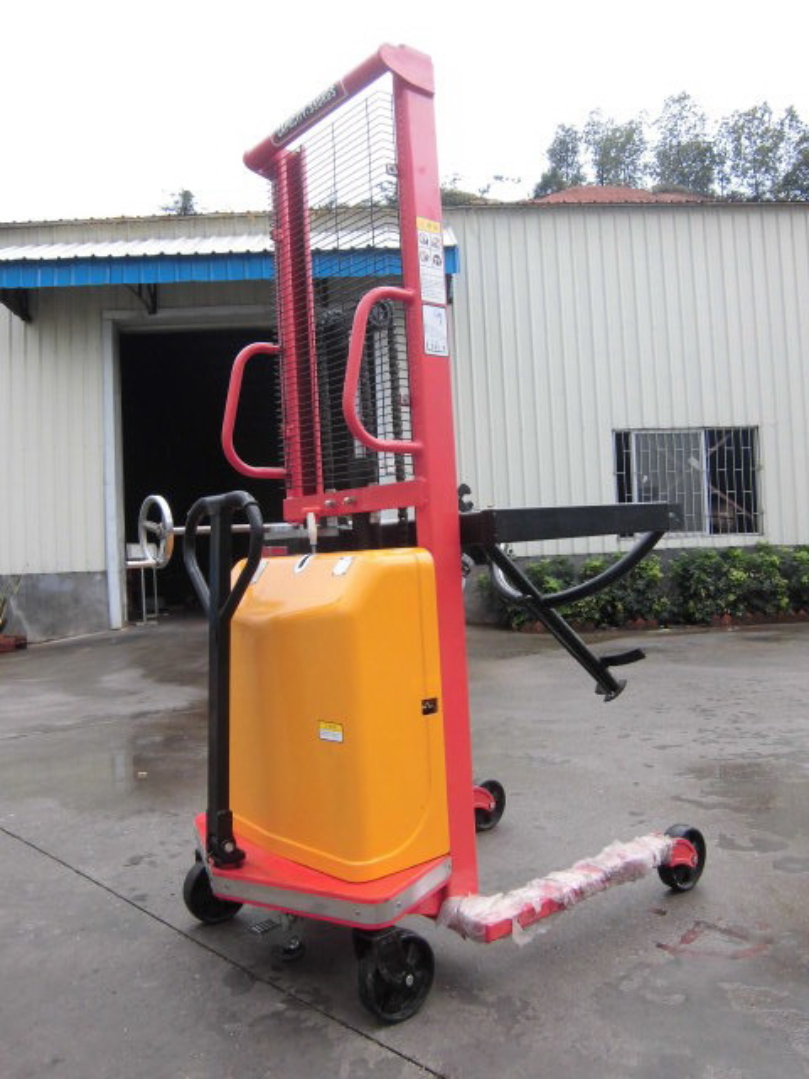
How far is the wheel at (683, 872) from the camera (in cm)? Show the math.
Endpoints: (689, 826), (676, 893)
Actual size ≈ 18.7 cm
Size in the image = √((689 - 676)² + (893 - 826)²) = 68 px
Focal length ≈ 810 px
Depth = focal length · actual size / size in the image = 810 · 18.7 / 68 = 222.8 cm
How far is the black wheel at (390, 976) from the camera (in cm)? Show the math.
Endpoints: (394, 927), (394, 1025)
Actual size ≈ 19.7 cm
Size in the image = 1025 - 927 = 98 px
Depth = focal length · actual size / size in the image = 810 · 19.7 / 98 = 162.8 cm
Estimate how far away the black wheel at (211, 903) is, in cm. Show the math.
Endpoints: (188, 871), (233, 919)
Actual size ≈ 17.4 cm
Size in the image = √((233 - 188)² + (919 - 871)²) = 66 px
Depth = focal length · actual size / size in the image = 810 · 17.4 / 66 = 213.5 cm
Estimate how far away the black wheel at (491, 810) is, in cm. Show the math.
Endpoints: (489, 779), (489, 831)
Actual size ≈ 17.4 cm
Size in the image = 831 - 779 = 52 px
Depth = focal length · actual size / size in the image = 810 · 17.4 / 52 = 271.0 cm
